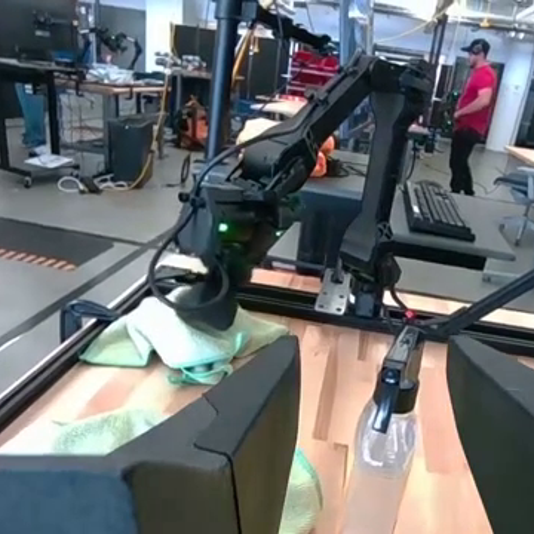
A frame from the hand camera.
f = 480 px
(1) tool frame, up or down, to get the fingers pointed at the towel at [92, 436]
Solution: down
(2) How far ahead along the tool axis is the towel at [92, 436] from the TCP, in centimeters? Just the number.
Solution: 26.2
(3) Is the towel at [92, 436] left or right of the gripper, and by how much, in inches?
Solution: left: 9.1
